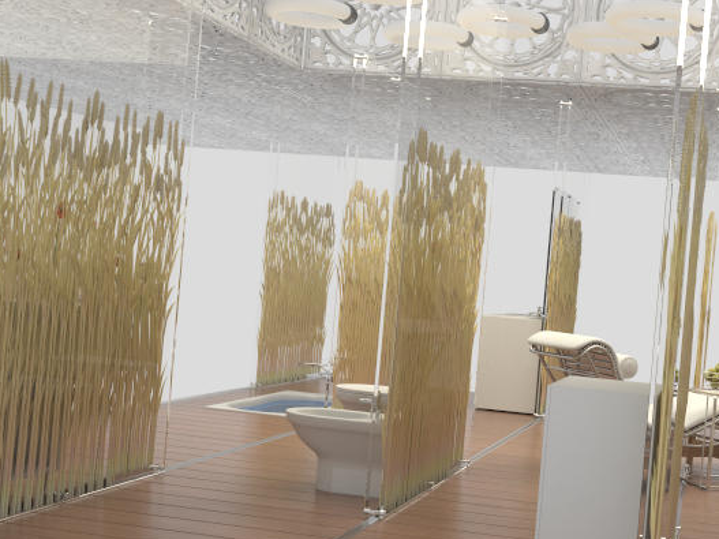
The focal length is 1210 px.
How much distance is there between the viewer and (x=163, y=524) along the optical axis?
16.0 feet

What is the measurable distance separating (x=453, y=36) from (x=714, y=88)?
4.61 feet

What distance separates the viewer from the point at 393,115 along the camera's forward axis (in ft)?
30.7

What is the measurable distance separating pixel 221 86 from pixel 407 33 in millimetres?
7182

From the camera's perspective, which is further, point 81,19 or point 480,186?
point 480,186

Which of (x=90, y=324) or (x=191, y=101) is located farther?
(x=191, y=101)

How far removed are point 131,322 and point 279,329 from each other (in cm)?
531

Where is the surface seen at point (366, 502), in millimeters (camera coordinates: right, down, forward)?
(32, 1010, 5252)

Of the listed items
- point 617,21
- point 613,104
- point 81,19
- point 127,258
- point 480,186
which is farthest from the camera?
point 613,104

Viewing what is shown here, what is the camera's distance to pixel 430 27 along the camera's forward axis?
533cm

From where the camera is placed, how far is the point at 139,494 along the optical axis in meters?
5.46

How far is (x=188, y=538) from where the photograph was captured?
4.67 m

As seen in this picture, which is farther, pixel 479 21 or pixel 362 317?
pixel 362 317

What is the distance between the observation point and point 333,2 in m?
9.27

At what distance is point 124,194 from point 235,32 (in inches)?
166

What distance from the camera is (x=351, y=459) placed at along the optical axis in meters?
5.82

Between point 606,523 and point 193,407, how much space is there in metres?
5.25

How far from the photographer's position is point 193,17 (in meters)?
5.95

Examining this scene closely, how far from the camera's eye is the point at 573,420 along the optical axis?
405 centimetres

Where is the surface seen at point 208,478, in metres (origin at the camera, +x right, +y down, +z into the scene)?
(-0.73, 1.02, 5.99)

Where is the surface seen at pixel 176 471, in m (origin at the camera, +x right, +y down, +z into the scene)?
(-0.90, 1.00, 6.13)

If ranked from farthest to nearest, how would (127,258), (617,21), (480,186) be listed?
(617,21) → (480,186) → (127,258)

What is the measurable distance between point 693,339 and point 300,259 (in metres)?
6.64
